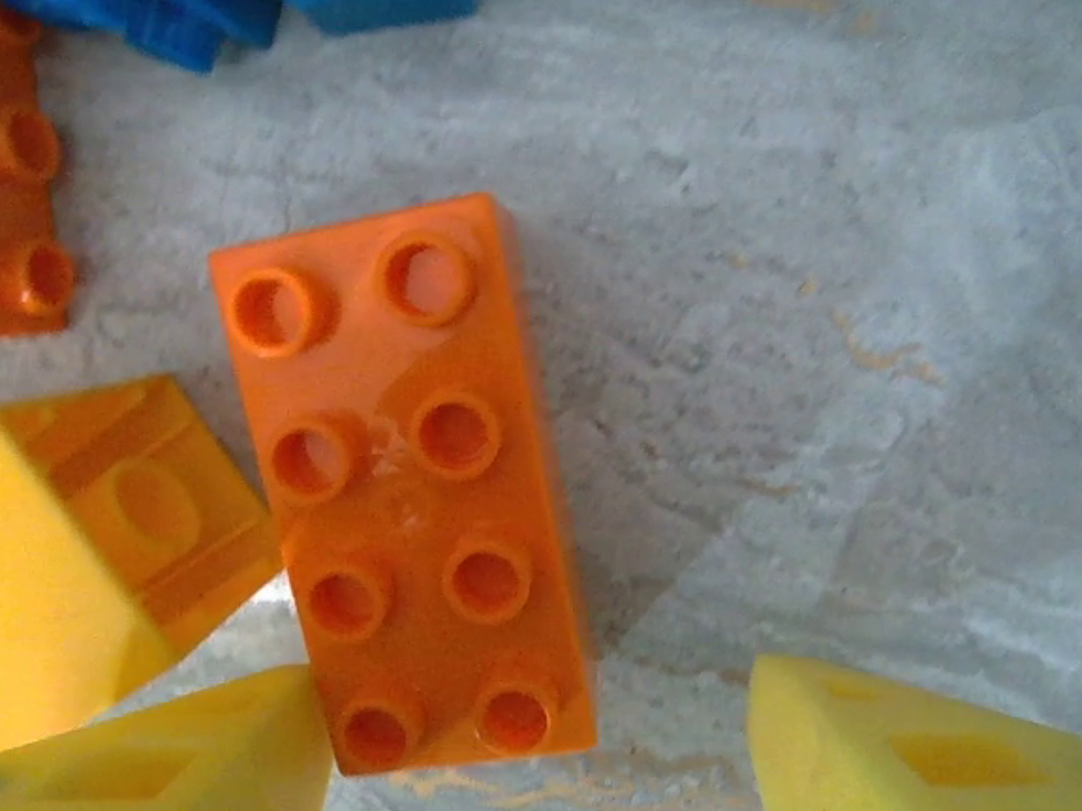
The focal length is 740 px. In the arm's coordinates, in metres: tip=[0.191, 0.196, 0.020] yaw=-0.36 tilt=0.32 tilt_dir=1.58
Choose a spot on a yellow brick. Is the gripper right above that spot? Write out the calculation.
Yellow brick: pixel (79, 549)
Where the gripper would land: (540, 695)
Gap right in the image: about -0.043 m
Gap up in the image: about 0.026 m
Image right, in the arm's axes = (cos(yaw), sin(yaw)) = (cos(-0.36), sin(-0.36)) = (0.936, -0.352)
Image up, in the arm's axes = (-sin(yaw), cos(yaw)) = (0.352, 0.936)
Move = gap right * image right + gap up * image up = -0.043 * (0.936, -0.352) + 0.026 * (0.352, 0.936) = (-0.031, 0.039) m
Target = tip + move = (0.191, 0.196) + (-0.031, 0.039) = (0.160, 0.235) m
Length of the move = sqrt((-0.031)^2 + 0.039^2) = 0.050 m
Lined up (within 0.02 m)? 0.050 >= 0.02, so no
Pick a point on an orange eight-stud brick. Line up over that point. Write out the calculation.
Orange eight-stud brick: pixel (408, 483)
Where the gripper would land: (540, 695)
Gap right in the image: about -0.012 m
Gap up in the image: about 0.030 m
Image right, in the arm's axes = (cos(yaw), sin(yaw)) = (cos(-0.36), sin(-0.36)) = (0.936, -0.352)
Image up, in the arm's axes = (-sin(yaw), cos(yaw)) = (0.352, 0.936)
Move = gap right * image right + gap up * image up = -0.012 * (0.936, -0.352) + 0.030 * (0.352, 0.936) = (-0.001, 0.032) m
Target = tip + move = (0.191, 0.196) + (-0.001, 0.032) = (0.190, 0.228) m
Length of the move = sqrt((-0.001)^2 + 0.032^2) = 0.032 m
Lined up before the move (within 0.02 m)? 0.032 >= 0.02, so no
